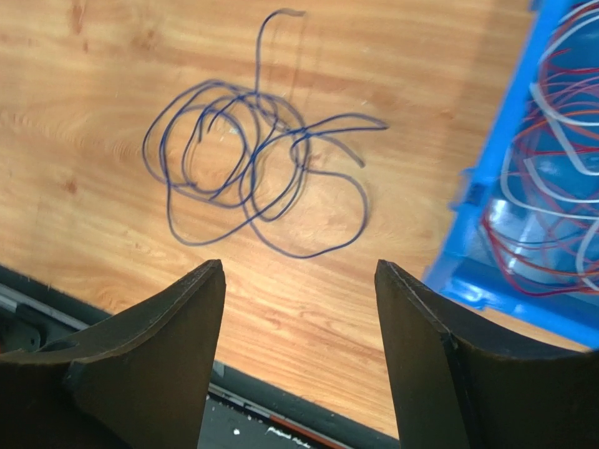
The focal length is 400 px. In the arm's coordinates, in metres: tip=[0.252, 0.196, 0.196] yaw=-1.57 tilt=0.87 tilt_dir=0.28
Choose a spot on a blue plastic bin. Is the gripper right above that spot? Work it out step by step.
Blue plastic bin: pixel (594, 322)
Where the gripper would land: (372, 232)
Gap right in the picture ≈ 0.142 m
Gap up in the picture ≈ -0.050 m
Picture right, in the arm's axes = (cos(yaw), sin(yaw)) = (cos(-1.57), sin(-1.57)) = (0.001, -1.000)
Picture up, in the arm's axes = (-sin(yaw), cos(yaw)) = (1.000, 0.001)
Move = gap right × picture right + gap up × picture up = 0.142 × (0.001, -1.000) + (-0.050) × (1.000, 0.001) = (-0.050, -0.142) m
Goal = tip + move = (0.252, 0.196) + (-0.050, -0.142) = (0.202, 0.054) m
Length of the move = √((-0.050)² + (-0.142)²) = 0.151 m
Lined up (within 0.02 m)? 0.151 ≥ 0.02, so no
